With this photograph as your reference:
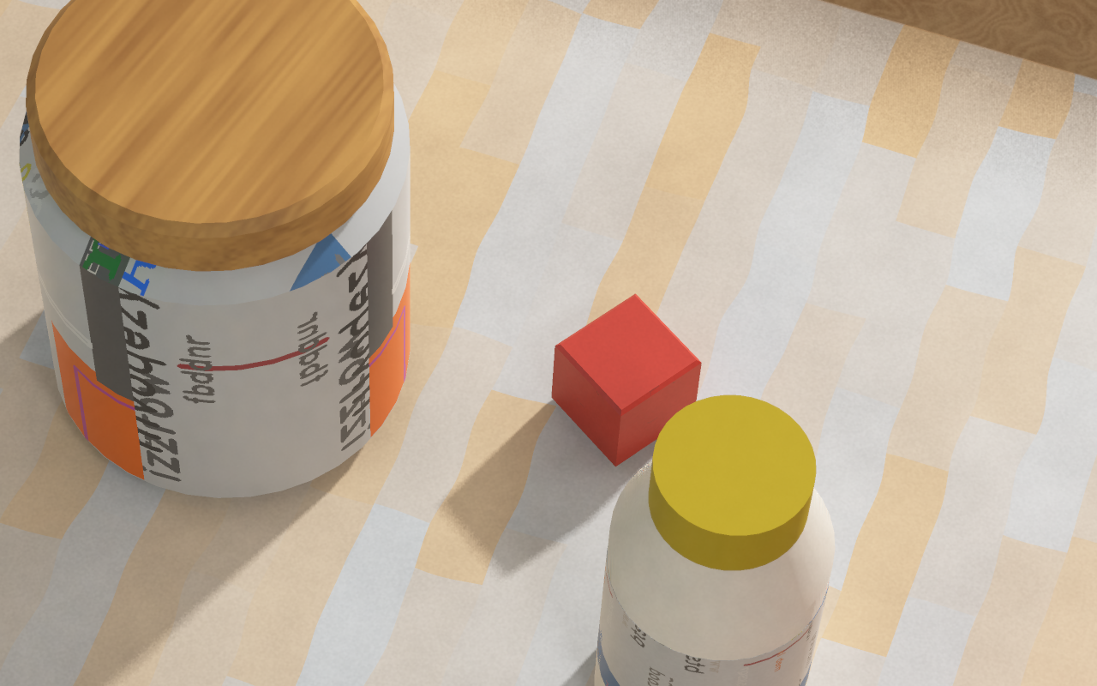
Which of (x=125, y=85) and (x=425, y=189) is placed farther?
(x=425, y=189)

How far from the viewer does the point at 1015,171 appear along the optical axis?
0.737 meters

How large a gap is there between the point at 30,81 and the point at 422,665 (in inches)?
5.70

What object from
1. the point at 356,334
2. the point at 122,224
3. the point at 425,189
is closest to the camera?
the point at 122,224

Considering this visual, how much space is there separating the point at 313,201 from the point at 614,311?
0.101m

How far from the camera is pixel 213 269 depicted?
2.002 feet

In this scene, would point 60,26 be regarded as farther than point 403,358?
No

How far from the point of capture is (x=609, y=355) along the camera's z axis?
679mm

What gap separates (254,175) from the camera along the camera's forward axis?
23.90 inches

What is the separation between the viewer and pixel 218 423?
25.61 inches

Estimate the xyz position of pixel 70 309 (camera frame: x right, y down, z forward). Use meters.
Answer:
(-0.095, -0.007, 0.638)

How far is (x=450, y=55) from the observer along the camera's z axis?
2.459 feet

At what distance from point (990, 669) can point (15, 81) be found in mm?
260

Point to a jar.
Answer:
(220, 234)

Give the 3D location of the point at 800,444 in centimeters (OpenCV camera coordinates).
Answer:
(4.6, 1.9, 59.1)

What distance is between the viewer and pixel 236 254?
1.991 feet

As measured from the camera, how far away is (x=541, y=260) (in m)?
0.719

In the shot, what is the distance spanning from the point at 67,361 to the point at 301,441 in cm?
5.1
